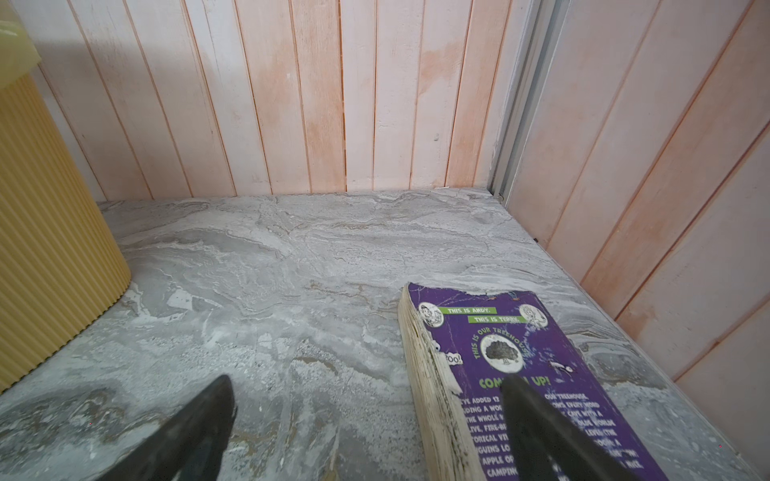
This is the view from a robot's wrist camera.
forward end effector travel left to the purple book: 9.1 cm.
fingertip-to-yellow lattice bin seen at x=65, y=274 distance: 28.3 cm.
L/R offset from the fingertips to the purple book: 10.6 cm right.
